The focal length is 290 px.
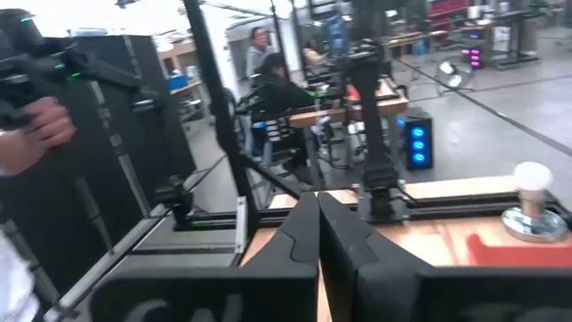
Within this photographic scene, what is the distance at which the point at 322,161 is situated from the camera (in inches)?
92.23

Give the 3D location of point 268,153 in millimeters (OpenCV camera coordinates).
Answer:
(-116, -58, 2422)

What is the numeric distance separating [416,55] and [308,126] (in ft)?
12.522

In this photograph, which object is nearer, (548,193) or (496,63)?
(548,193)

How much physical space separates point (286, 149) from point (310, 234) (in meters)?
2.301

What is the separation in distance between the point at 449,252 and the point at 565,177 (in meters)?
2.382

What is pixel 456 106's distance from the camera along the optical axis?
14.327ft

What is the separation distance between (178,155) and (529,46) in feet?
18.989

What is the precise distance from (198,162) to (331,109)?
2.774m

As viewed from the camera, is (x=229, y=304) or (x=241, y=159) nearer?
(x=229, y=304)

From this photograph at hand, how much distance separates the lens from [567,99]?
356.7cm

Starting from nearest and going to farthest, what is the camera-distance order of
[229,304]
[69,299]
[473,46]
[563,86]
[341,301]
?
1. [229,304]
2. [341,301]
3. [69,299]
4. [563,86]
5. [473,46]

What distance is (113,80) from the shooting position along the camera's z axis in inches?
25.49

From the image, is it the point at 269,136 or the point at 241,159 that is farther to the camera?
the point at 269,136

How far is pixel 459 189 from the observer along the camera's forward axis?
2.652 feet

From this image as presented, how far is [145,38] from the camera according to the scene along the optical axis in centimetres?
307.4

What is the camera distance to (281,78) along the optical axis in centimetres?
223.6

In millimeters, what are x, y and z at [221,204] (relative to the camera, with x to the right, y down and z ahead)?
(-645, 464, 3039)

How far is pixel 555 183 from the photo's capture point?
212.9 centimetres

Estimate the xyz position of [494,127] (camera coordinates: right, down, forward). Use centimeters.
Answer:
(247.9, -38.2, 333.2)

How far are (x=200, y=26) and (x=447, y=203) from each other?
0.752 metres

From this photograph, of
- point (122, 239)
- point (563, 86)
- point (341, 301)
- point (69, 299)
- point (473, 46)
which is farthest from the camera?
point (473, 46)

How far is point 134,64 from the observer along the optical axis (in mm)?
2892
